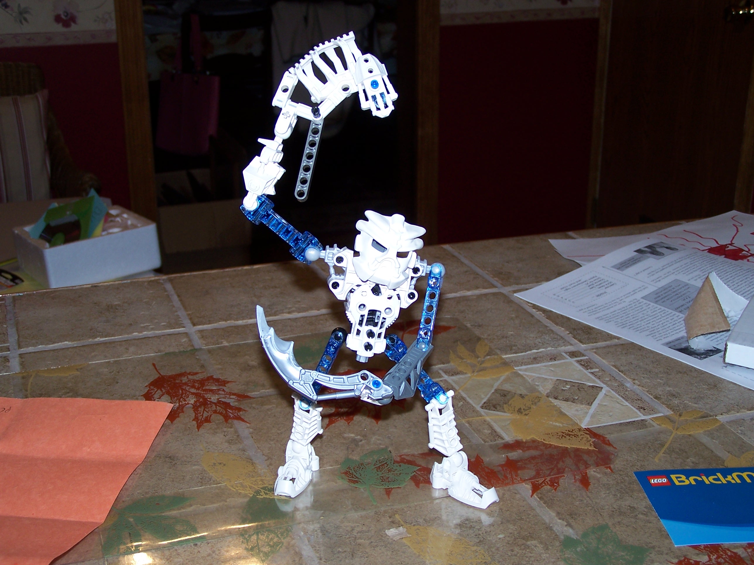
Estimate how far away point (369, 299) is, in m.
0.606
